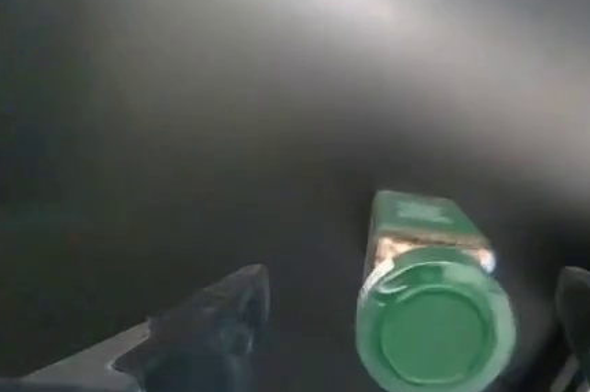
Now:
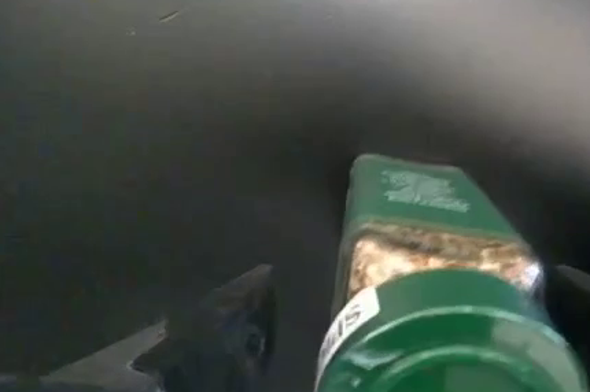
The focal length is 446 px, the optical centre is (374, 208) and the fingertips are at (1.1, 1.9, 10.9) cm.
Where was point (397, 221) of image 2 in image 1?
[405, 225]
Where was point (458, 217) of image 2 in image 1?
[445, 225]
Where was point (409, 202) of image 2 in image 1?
[413, 217]
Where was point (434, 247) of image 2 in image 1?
[429, 239]
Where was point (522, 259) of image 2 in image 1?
[485, 250]
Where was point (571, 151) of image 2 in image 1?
[537, 181]
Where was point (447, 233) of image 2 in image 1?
[436, 233]
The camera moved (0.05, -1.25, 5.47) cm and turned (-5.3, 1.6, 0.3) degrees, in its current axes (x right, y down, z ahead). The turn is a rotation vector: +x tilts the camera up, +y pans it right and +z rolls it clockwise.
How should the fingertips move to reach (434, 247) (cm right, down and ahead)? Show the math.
Same point in image 1: (429, 239)
Lens distortion: small
Without the rotation = (429, 239) rotated by (5.3, -1.6, -0.3) degrees = (416, 197)
Disparity in y = 197 - 247 = -50 px
Pixels from centre = 197 - 208 = -11 px
Depth = (focal length * move down - pixels from centre * move ahead) / disparity = (446 * (-1.25) - (-11) * 5.47) / (-50) = (-557.5 - (-60.17)) / (-50) = -497.33 / (-50) = 9.9 cm
Right of the camera = (x - centre x) * depth / focal length = (434 - 374) * 9.9 / 446 = 1.3 cm
Down from the camera = (y - centre y) * depth / focal length = (247 - 208) * 9.9 / 446 = 0.9 cm
From the fingertips = (right, down, depth) - fingertips = (1.3, 0.9, 9.9) - (1.1, 1.9, 10.9) = (0.2, -1.0, -1.0) cm
Would the fingertips close on that exact spot? maybe
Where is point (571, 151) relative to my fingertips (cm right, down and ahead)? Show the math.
Same point in image 1: (537, 181)
Lens distortion: small
Without the rotation = (537, 181) rotated by (5.3, -1.6, -0.3) degrees = (524, 139)
Disparity in x = 524 - 571 = -47 px
Pixels from centre = 524 - 374 = 150 px
Depth = (focal length * move right - pixels from centre * move ahead) / disparity = (446 * 0.05 - 150 * 5.47) / (-47) = (22.3 - 820.5) / (-47) = -798.2 / (-47) = 17.0 cm
Right of the camera = (x - centre x) * depth / focal length = (571 - 374) * 17.0 / 446 = 7.5 cm
Down from the camera = (y - centre y) * depth / focal length = (151 - 208) * 17.0 / 446 = -2.2 cm
From the fingertips = (right, down, depth) - fingertips = (7.5, -2.2, 17.0) - (1.1, 1.9, 10.9) = (6.4, -4.1, 6.1) cm
Would the fingertips close on that exact spot? no
